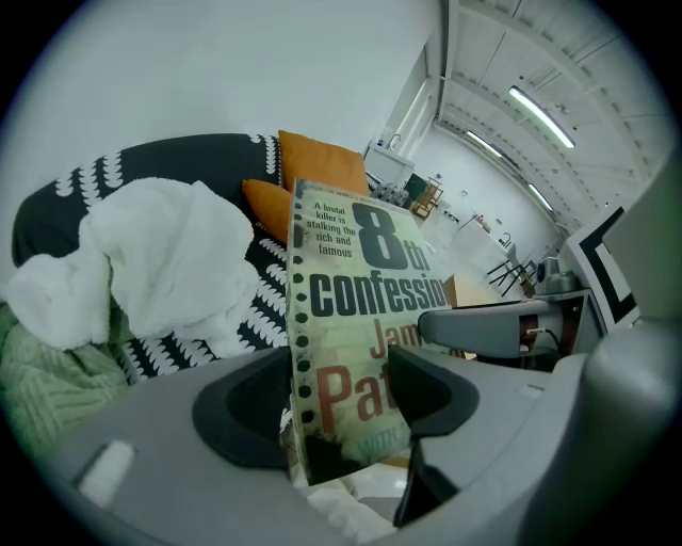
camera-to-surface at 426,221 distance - 3.05 m.
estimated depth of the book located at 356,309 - 0.10 m.
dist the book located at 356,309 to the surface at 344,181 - 0.74 m.
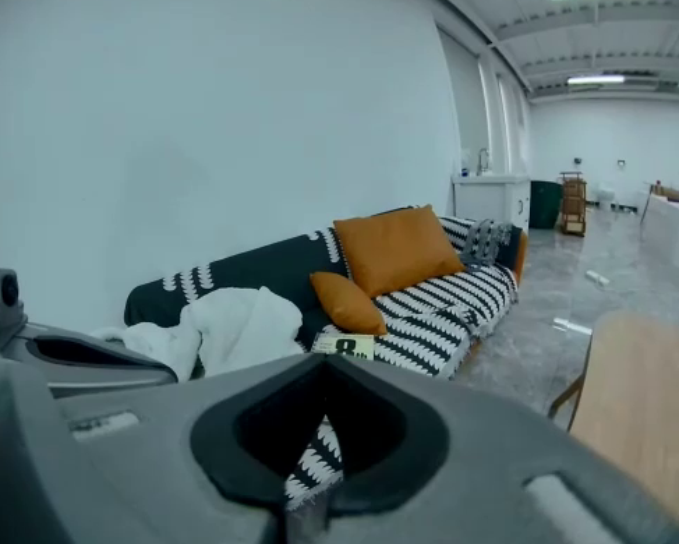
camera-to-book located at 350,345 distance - 0.56 m.
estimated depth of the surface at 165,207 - 0.58 m.
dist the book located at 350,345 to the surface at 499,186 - 1.49 m.
